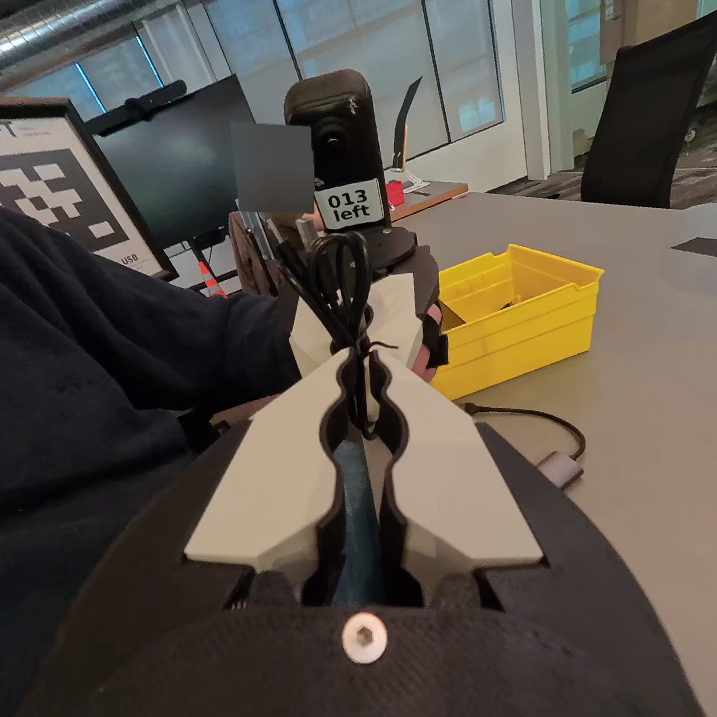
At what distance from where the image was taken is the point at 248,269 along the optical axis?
2291 mm

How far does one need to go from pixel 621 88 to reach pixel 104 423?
169.8 cm

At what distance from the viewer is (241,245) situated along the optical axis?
223.9 centimetres

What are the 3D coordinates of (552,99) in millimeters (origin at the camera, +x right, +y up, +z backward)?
(2276, 3006, -4557)

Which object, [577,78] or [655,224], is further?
[577,78]

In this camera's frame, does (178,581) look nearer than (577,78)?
Yes

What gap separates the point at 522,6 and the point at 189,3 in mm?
3487

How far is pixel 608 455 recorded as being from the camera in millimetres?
320

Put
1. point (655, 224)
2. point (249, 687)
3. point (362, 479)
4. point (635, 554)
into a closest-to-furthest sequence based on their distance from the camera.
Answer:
point (249, 687) → point (635, 554) → point (362, 479) → point (655, 224)

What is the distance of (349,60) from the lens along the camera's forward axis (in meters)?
4.38

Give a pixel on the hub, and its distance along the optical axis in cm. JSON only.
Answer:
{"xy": [559, 467], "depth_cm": 30.7}

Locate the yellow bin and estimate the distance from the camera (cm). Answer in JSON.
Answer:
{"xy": [535, 324], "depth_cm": 42.3}

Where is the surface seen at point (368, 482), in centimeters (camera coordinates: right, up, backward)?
(1.1, -15.3, -42.9)

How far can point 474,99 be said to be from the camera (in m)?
4.76

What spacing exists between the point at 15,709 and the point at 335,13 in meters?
5.62

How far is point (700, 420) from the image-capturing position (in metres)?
0.32

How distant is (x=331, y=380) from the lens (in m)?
0.11

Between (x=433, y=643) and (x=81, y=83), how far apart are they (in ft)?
19.15

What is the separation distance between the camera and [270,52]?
432.4 centimetres
